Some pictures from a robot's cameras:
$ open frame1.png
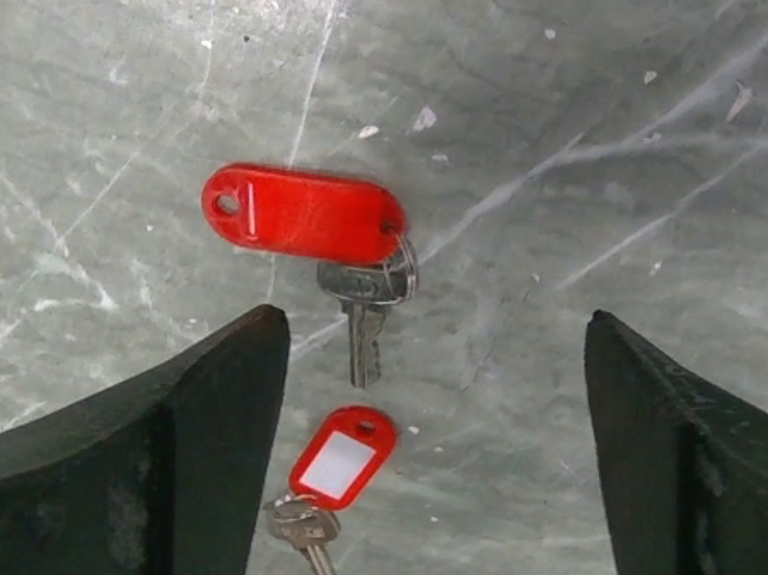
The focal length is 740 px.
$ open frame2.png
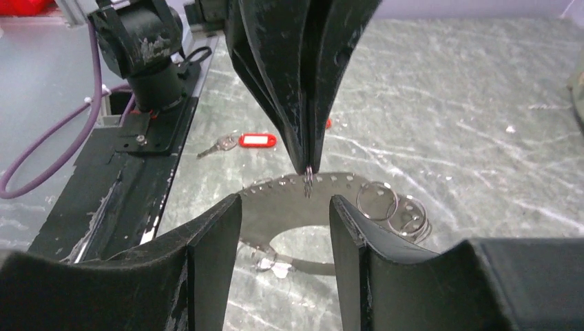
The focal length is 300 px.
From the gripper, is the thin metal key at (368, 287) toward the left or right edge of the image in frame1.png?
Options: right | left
left
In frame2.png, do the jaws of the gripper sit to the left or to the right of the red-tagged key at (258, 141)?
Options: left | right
right
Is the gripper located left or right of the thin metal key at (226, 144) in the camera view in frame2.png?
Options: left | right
right
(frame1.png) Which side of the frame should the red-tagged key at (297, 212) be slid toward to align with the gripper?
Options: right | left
right
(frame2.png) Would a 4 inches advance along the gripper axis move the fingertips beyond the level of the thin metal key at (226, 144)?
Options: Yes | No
No
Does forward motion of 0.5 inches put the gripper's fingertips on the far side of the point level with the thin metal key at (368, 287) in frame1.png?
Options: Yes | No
No
